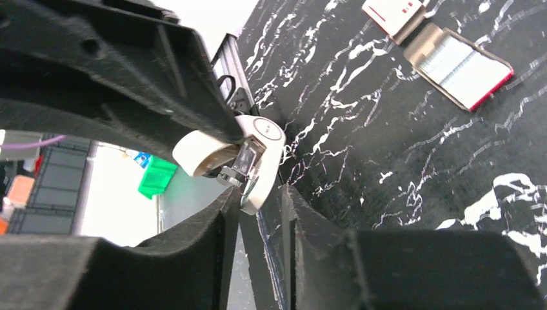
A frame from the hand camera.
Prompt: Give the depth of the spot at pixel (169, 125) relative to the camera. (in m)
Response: 0.166 metres.

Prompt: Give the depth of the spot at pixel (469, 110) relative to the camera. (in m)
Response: 0.215 metres.

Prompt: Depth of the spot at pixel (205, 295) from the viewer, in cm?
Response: 7.0 centimetres.

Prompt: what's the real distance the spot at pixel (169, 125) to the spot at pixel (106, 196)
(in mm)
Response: 2225 millimetres.

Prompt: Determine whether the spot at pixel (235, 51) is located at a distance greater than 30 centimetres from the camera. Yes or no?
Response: Yes.

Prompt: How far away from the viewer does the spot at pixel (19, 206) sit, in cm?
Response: 198.4 centimetres.

